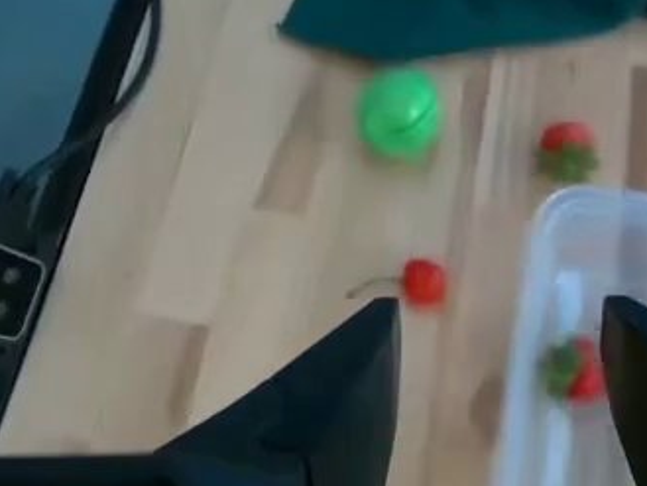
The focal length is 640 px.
What's the distance to the cherry @ column 425, row 280 from the camera position? 343 millimetres from the camera.
Hey, which is nearer the camera, point column 610, row 457 or point column 476, row 105? Point column 610, row 457 is nearer.
Can you tell me whether point column 349, row 455 or point column 83, row 176 is closer to the camera? The nearer one is point column 349, row 455.
Depth of point column 311, row 325 from the viewer? It's 363 millimetres away.
Give me the direct distance from point column 235, row 119 to the cherry @ column 425, row 280. Best guess: 159 millimetres.
How far is point column 317, row 87 from me, looking through this camera? Somewhere near 405 millimetres.
